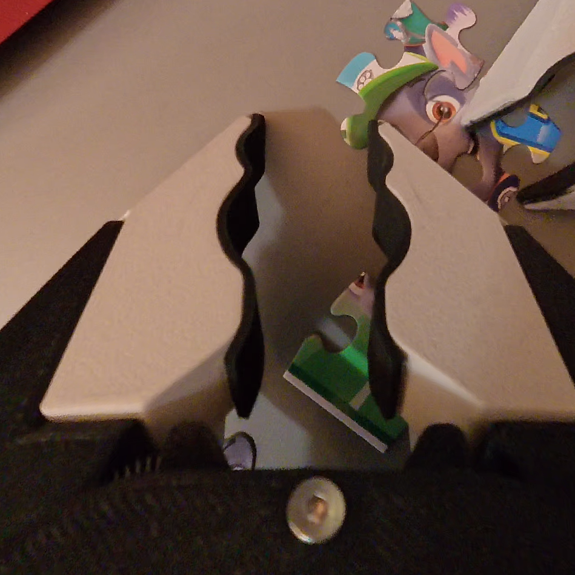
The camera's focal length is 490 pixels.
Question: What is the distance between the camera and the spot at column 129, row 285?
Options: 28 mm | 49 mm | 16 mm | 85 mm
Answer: 85 mm

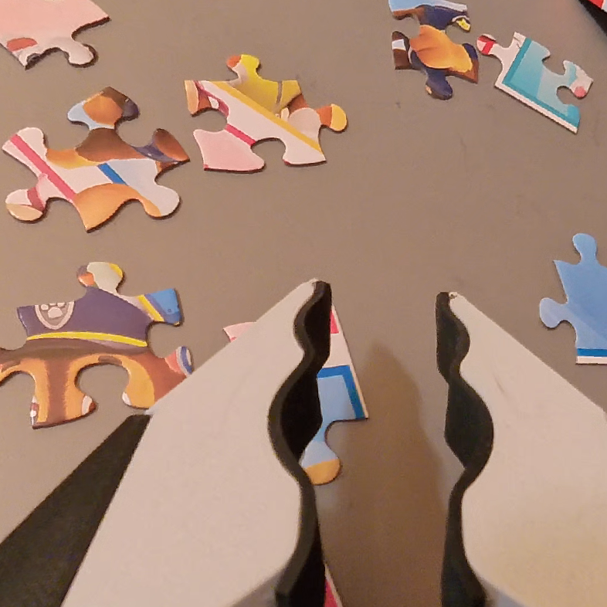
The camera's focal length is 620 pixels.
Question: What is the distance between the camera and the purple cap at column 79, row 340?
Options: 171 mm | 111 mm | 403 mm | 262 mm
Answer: 171 mm

